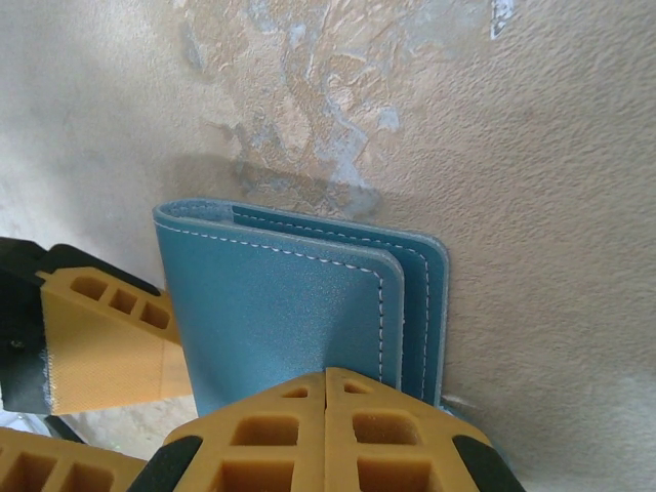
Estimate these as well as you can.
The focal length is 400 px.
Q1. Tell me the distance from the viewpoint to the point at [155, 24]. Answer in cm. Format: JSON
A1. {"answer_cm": 10.1}

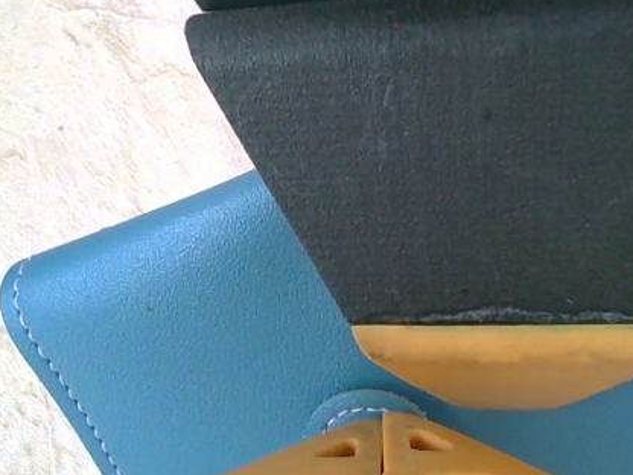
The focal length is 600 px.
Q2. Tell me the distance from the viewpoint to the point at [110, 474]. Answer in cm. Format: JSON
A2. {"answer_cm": 11.2}

